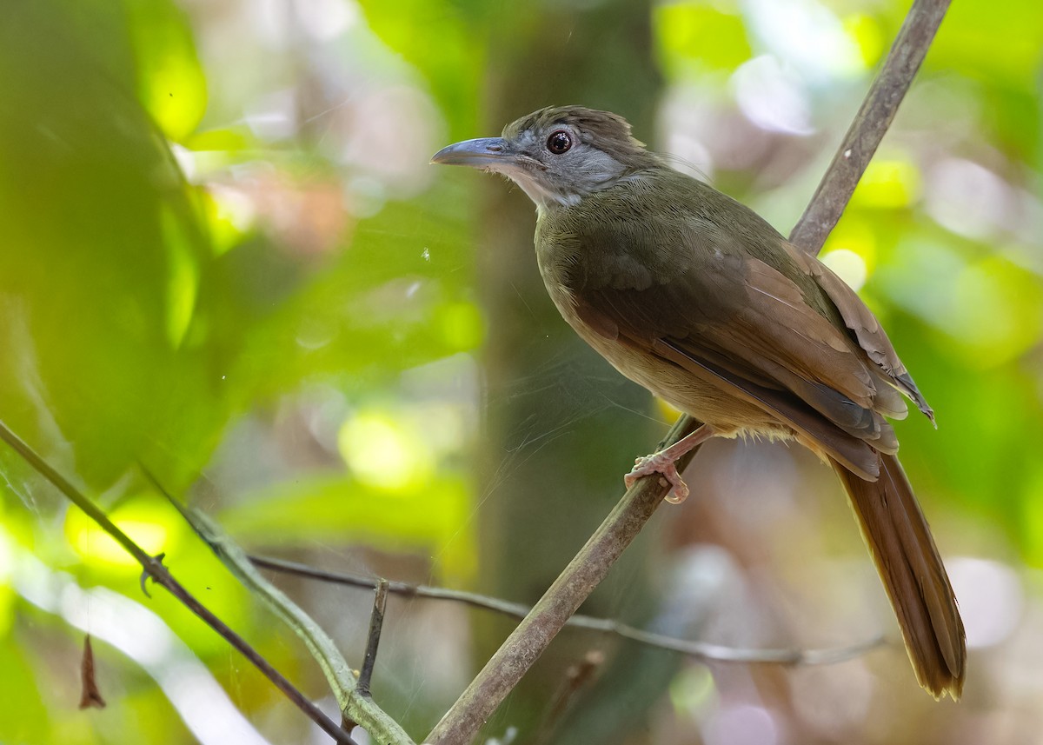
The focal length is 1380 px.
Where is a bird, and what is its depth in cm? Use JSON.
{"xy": [727, 339], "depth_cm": 35.3}
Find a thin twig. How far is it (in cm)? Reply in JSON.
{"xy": [583, 624], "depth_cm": 36.6}
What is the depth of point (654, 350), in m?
0.36
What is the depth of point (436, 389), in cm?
32.6
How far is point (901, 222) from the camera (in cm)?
45.8
